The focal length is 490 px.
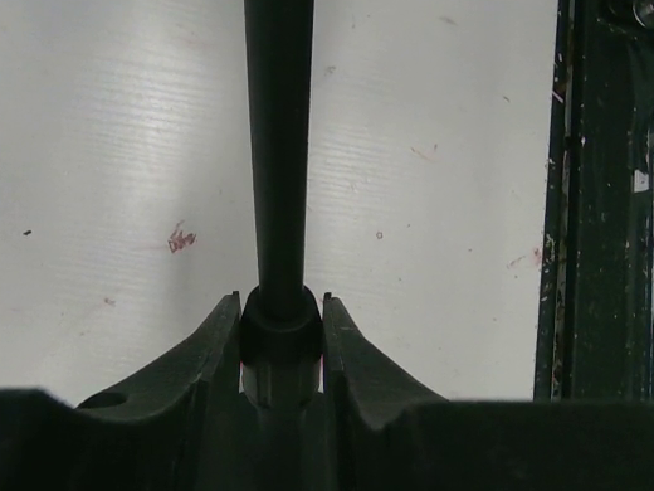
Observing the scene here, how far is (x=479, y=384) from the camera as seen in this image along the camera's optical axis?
0.312 meters

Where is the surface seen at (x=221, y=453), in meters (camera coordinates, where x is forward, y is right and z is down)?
(0.088, -0.019, 0.038)

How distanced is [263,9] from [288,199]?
0.129 ft

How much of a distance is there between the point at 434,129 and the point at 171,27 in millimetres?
173

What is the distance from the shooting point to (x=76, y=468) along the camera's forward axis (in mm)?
40

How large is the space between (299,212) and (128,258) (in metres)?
0.182

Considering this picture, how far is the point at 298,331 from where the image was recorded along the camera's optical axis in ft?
0.418

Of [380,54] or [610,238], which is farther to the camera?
[610,238]

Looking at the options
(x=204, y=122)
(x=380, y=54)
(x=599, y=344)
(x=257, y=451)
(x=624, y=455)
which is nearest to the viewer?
(x=624, y=455)

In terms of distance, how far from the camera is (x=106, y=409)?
68mm

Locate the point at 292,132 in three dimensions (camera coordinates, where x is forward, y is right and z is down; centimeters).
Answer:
(9.6, -0.7, -2.2)

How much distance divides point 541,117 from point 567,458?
35.9 cm

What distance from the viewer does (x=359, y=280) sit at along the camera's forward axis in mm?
297

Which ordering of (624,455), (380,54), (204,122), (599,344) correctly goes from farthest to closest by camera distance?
(599,344) > (380,54) > (204,122) > (624,455)

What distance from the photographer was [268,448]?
14.1 cm

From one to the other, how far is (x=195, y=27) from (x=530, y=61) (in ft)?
0.753

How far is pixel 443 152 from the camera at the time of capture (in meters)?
0.323

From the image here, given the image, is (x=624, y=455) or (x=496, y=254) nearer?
(x=624, y=455)

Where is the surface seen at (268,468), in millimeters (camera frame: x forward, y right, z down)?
(141, -17, 65)

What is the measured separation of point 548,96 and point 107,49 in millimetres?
291

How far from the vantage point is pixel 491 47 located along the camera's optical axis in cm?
34.3

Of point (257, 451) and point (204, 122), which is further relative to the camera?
point (204, 122)

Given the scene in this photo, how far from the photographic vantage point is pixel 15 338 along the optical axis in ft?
0.792
